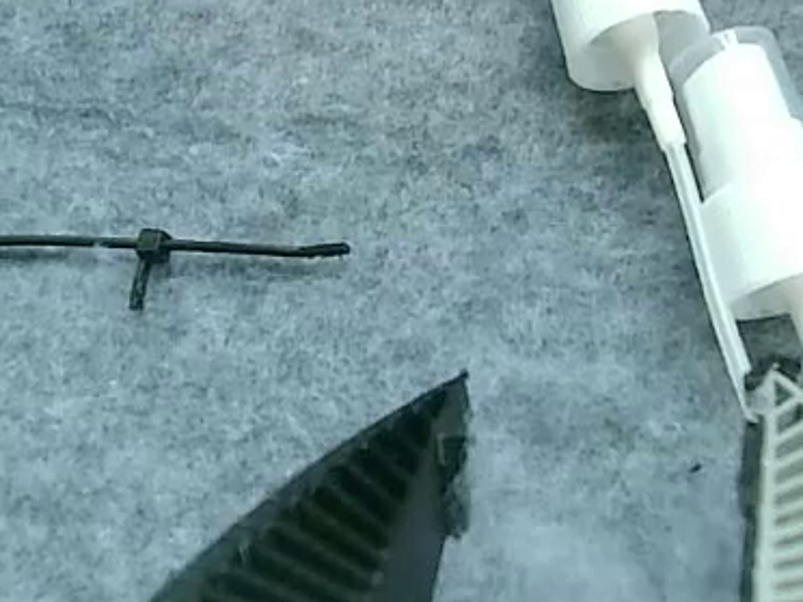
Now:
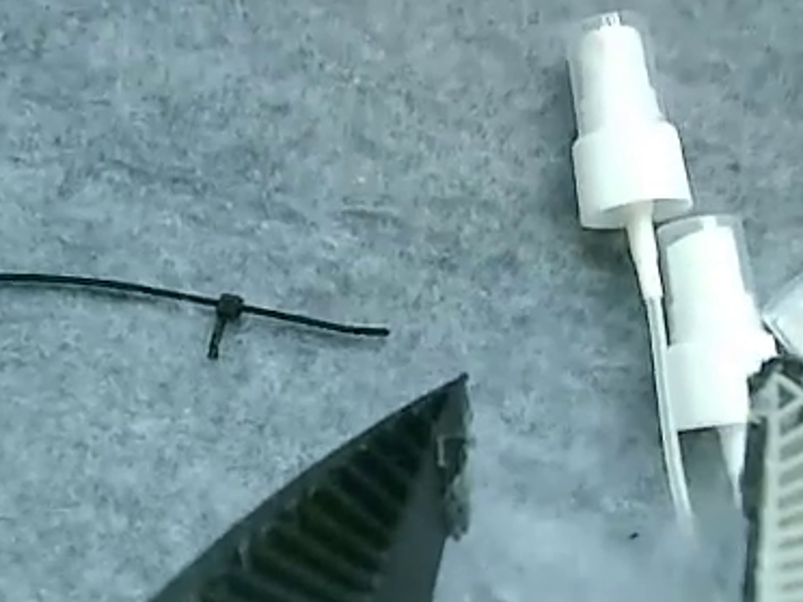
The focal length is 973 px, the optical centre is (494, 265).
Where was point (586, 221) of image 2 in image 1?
[576, 72]
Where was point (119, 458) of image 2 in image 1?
[33, 451]
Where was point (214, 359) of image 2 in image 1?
[139, 312]
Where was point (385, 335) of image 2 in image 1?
[345, 254]
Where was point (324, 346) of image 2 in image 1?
[274, 279]
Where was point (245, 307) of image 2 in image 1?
[173, 244]
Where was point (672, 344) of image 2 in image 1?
[706, 197]
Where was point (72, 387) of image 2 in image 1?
out of view
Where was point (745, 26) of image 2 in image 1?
out of view
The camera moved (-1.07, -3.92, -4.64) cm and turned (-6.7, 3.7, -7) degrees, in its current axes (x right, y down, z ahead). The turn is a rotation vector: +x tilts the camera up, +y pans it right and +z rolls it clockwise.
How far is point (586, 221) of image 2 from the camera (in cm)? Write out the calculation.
In image 1: (576, 72)
Lens distortion: small
Corrected for the turn = (576, 72) rotated by (6.7, -3.7, 7) degrees = (545, -40)
Disparity in y = -40 − 221 = -261 px
Pixels from centre = -40 − 265 = -305 px
Depth = (focal length × move down − pixels from centre × move ahead) / disparity = (973 × (-3.92) − (-305) × (-4.64)) / (-261) = (-3814.16 − 1415.2) / (-261) = -5229.36 / (-261) = 20.0 cm
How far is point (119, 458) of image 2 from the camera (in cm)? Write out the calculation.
In image 1: (33, 451)
Lens distortion: small
Corrected for the turn = (33, 451) rotated by (6.7, -3.7, 7) degrees = (-53, 277)
Disparity in y = 277 − 458 = -181 px
Pixels from centre = 277 − 265 = 12 px
Depth = (focal length × move down − pixels from centre × move ahead) / disparity = (973 × (-3.92) − 12 × (-4.64)) / (-181) = (-3814.16 − (-55.68)) / (-181) = -3758.48 / (-181) = 20.8 cm
